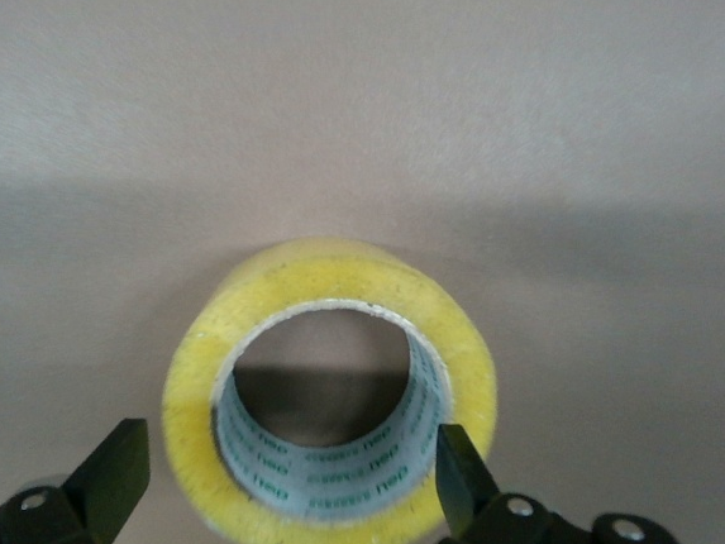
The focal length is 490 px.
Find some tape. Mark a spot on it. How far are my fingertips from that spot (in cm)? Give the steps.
Where the fingertips would meet: pixel (293, 450), depth ~ 16.4 cm
Tape: pixel (352, 500), depth ~ 17.3 cm
Ahead = object depth - fingertip depth = 17.3 - 16.4 = 0.9 cm
Right of the fingertips ~ 2.0 cm
Down from the fingertips ~ 2.1 cm
Distance = sqrt(ahead**2 + right**2 + down**2) = sqrt(0.9**2 + 2.0**2 + 2.1**2) = 3.0 cm
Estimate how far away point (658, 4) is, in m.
0.189
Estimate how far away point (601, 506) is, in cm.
22.2
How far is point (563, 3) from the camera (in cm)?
18.6
